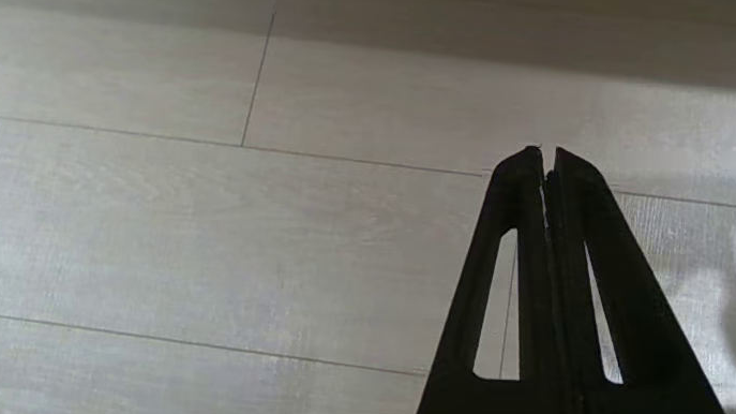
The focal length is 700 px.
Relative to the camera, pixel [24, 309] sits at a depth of 73.4 centimetres.
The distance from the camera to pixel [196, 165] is 74.2 centimetres.
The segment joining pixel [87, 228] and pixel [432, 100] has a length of 36.6 centimetres.
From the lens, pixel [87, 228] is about 74.5 centimetres away.
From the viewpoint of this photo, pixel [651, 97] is 67.2 centimetres away.
